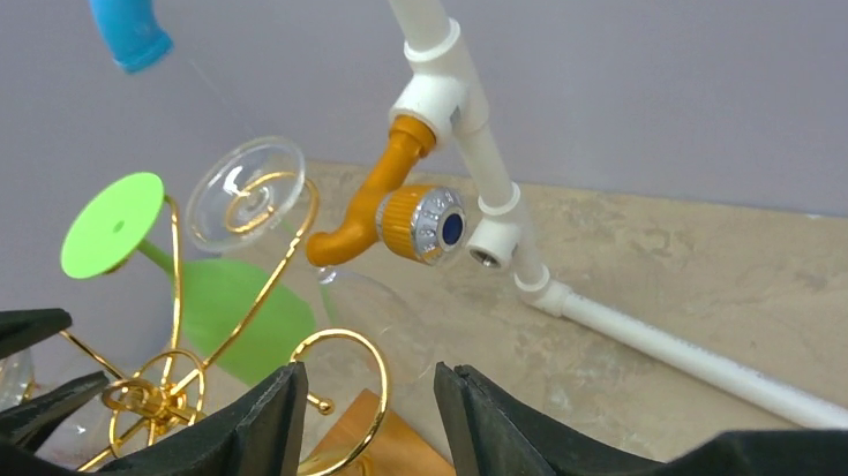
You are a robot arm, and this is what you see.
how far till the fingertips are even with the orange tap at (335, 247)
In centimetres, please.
12.7cm.

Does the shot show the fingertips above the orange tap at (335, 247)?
No.

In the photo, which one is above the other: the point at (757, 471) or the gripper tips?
The gripper tips.

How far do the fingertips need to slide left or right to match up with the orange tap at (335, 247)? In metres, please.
0.022m left.

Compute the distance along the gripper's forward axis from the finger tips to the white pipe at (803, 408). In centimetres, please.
11.5cm.

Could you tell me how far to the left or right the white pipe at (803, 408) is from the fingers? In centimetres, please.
31.7cm right.

